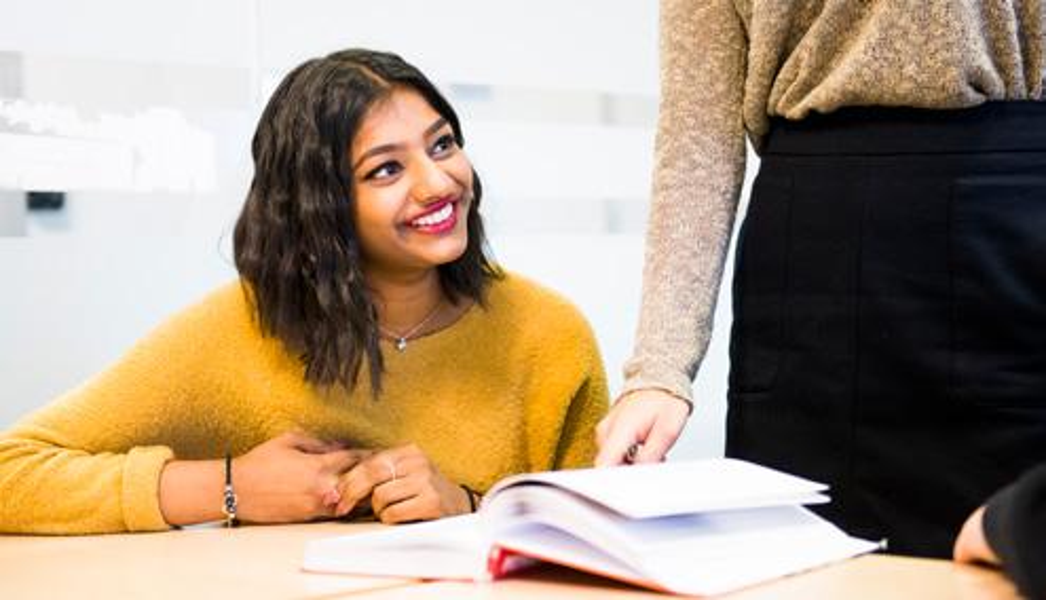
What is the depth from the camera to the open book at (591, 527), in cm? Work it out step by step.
Edges: (303, 567), (833, 523)
Physical size across the view ≈ 35.9 cm
Apparent size = sqrt((833 - 303)^2 + (567 - 523)^2) = 532 px
Focal length ≈ 1340 px
Depth = focal length * physical size / apparent size = 1340 * 35.9 / 532 = 90.4 cm
